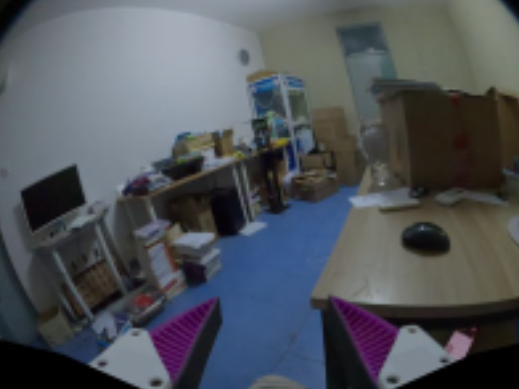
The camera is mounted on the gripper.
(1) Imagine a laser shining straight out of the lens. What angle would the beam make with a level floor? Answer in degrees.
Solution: 15 deg.
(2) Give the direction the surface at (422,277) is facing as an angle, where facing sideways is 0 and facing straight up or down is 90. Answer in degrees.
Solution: 90 deg.
